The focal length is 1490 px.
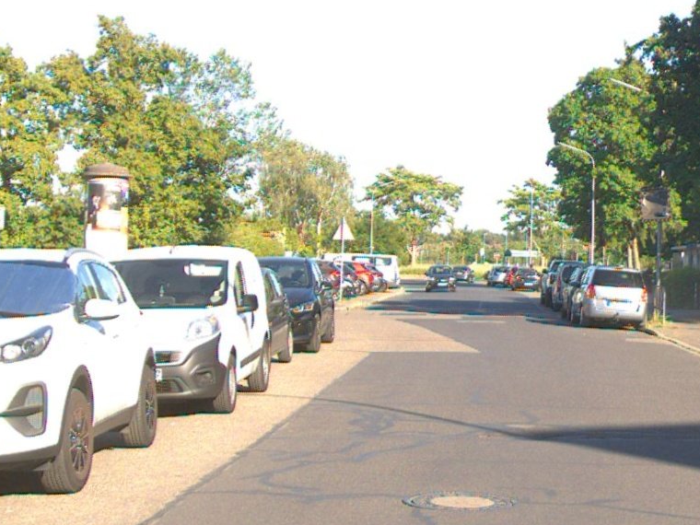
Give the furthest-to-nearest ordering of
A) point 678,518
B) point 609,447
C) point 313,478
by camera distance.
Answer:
point 609,447, point 313,478, point 678,518

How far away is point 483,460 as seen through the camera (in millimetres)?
11878

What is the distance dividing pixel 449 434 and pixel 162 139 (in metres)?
46.2

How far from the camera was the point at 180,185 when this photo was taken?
2342 inches

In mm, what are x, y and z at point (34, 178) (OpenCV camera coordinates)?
(-11163, -2889, 55466)

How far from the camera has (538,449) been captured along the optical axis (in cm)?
1266

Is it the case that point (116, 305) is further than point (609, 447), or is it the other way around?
point (609, 447)

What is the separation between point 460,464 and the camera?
37.6 feet

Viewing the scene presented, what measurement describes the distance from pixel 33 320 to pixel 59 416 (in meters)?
0.85

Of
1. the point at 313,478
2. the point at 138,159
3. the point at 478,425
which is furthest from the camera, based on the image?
the point at 138,159

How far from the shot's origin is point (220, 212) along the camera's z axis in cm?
6286

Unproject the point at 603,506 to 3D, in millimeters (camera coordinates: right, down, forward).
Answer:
(1643, 1511, 9562)

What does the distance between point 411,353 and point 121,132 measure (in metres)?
33.9

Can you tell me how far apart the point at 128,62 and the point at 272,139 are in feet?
34.8

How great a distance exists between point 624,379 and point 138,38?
4122 centimetres

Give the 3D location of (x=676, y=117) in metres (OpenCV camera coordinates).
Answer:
(8.60, -3.67, 38.70)

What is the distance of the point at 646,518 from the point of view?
914 cm

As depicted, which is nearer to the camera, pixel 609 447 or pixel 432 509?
pixel 432 509

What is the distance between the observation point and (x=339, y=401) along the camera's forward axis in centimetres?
1737

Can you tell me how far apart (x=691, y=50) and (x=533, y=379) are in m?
26.1

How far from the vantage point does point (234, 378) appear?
1630 centimetres

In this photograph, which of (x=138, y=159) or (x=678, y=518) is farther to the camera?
(x=138, y=159)

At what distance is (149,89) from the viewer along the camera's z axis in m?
61.1
